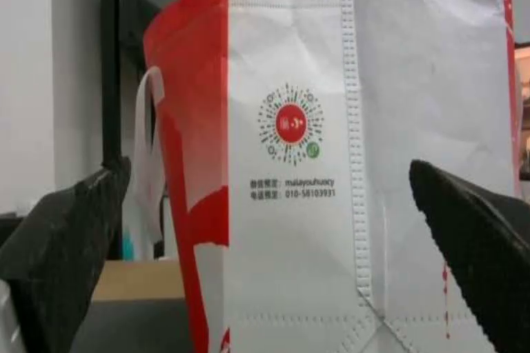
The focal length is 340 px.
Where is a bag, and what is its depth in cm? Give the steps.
Position in the image: (312, 78)
Edges: (167, 184), (512, 162)
Size in pixels = sqrt((512 - 167)^2 + (184 - 162)^2) = 346 px
Real size: about 25.6 cm
Distance from the camera = focal length * real size / size in pixels = 340 * 25.6 / 346 = 25.2 cm
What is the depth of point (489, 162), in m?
0.223
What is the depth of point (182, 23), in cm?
28.3
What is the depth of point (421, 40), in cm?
23.4
